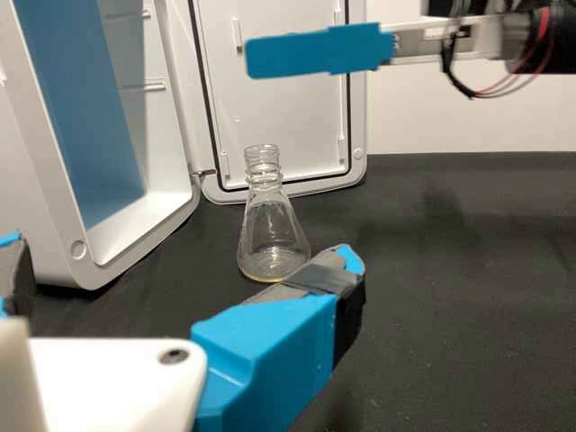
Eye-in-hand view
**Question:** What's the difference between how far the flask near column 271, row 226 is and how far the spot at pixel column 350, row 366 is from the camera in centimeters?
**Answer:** 10.5 cm, approximately.

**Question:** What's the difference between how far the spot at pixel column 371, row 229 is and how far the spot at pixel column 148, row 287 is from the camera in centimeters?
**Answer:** 7.6 cm, approximately.

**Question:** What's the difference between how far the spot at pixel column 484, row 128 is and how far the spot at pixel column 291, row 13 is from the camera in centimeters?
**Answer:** 17.4 cm, approximately.

